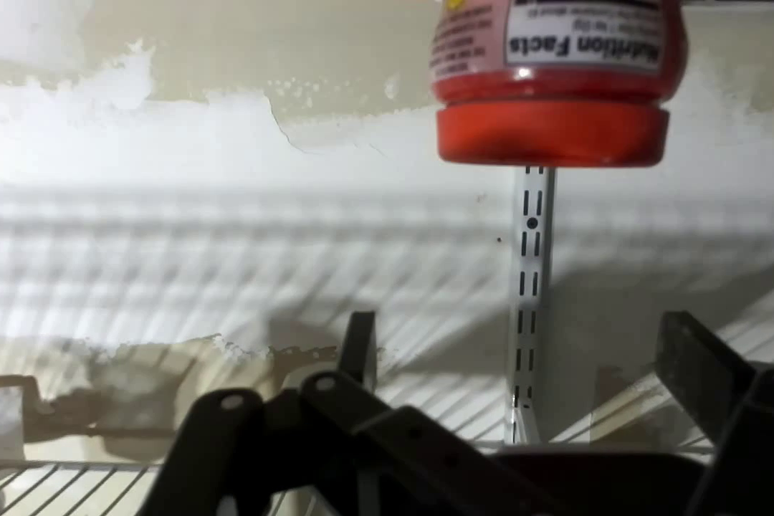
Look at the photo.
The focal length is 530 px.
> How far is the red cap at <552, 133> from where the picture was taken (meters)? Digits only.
0.125
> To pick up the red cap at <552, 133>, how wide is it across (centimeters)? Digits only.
1.6
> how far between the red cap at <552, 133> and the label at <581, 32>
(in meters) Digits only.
0.023
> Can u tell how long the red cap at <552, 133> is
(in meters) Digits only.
0.059
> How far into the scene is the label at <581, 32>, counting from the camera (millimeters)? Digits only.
117
